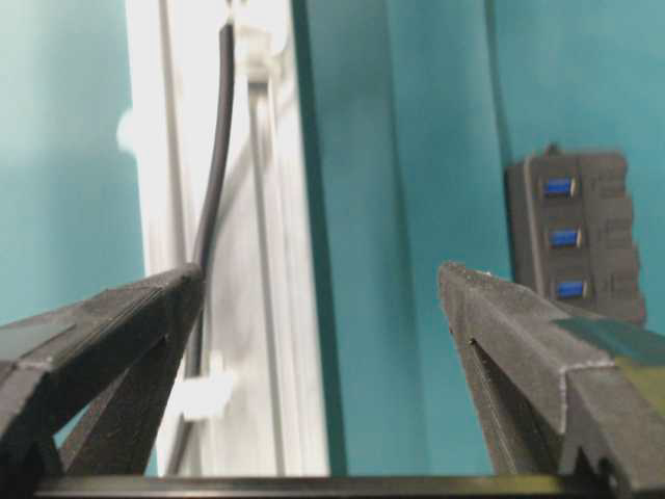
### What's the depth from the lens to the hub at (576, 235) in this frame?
About 27.5 centimetres.

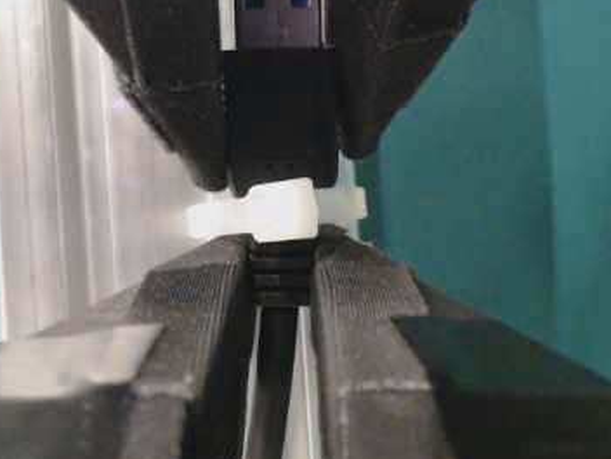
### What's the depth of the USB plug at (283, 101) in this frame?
About 15.1 centimetres.

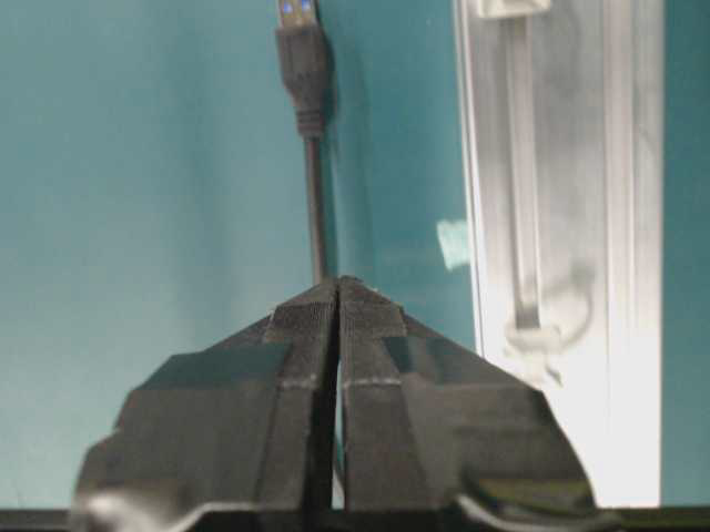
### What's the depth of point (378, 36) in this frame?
About 23.9 centimetres.

